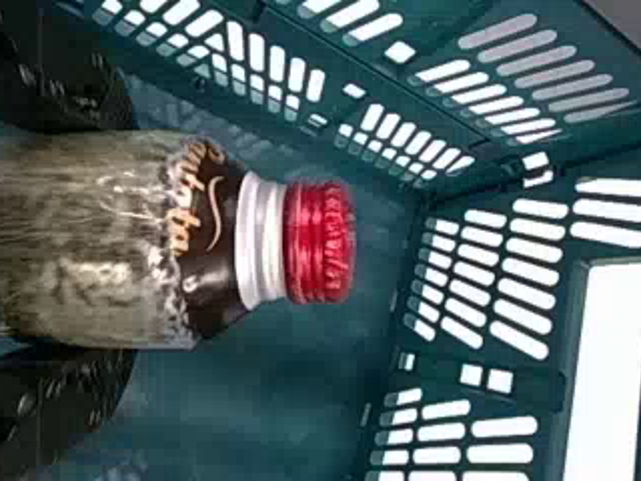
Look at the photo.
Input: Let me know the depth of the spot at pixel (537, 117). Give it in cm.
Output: Roughly 24.5 centimeters.
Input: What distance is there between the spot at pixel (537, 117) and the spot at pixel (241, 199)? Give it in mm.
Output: Roughly 191 millimeters.
